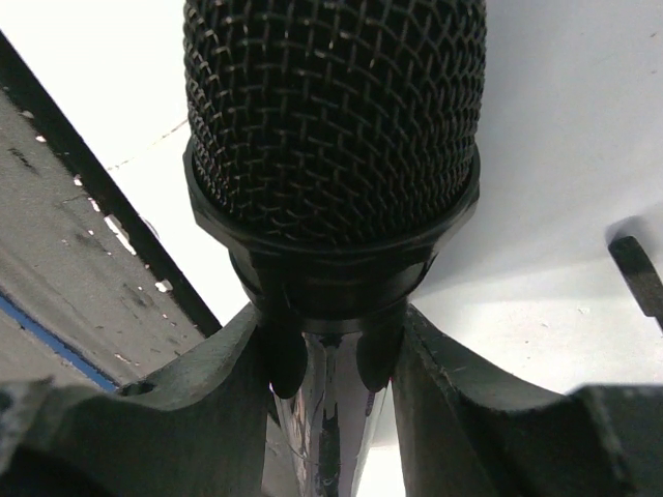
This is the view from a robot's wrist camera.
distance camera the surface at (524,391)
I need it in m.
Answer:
0.068
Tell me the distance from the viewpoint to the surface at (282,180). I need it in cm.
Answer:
6.8
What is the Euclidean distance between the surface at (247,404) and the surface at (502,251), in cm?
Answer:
8.6
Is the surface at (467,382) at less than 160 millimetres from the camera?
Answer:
yes
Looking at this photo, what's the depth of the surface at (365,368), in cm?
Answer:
10.8
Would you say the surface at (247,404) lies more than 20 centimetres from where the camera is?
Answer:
no
